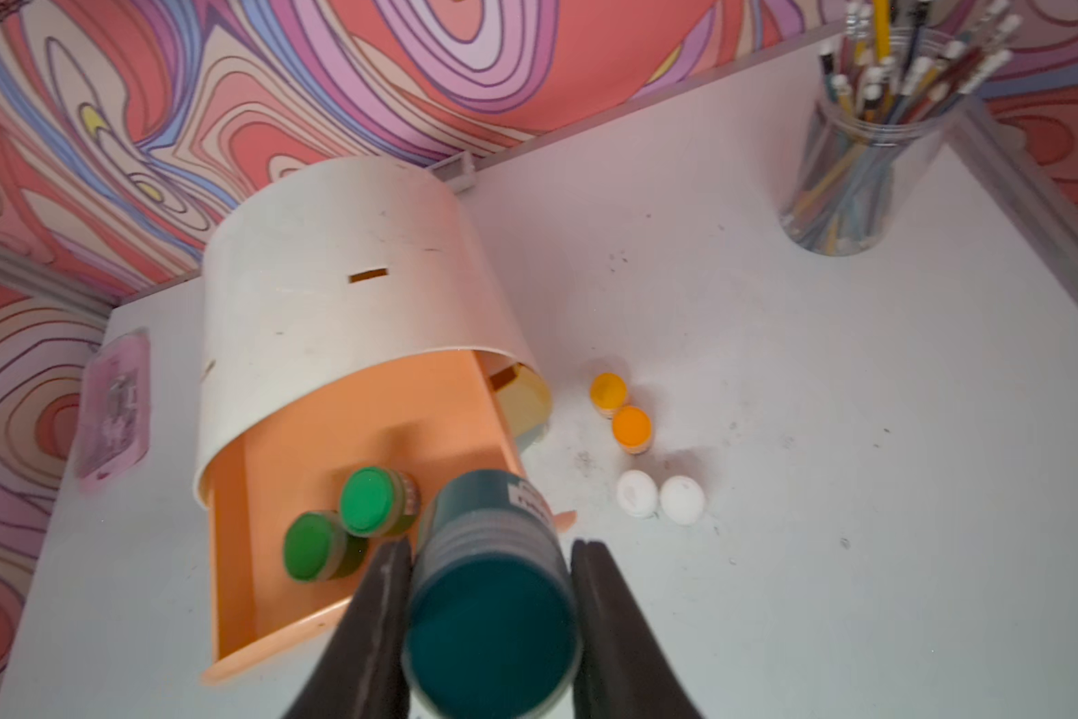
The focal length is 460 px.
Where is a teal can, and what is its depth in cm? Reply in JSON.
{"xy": [492, 640], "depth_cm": 7.0}
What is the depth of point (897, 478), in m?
0.34
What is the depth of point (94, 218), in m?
0.66
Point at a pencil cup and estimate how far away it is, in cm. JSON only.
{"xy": [866, 161], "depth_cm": 32.4}
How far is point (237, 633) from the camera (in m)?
0.27
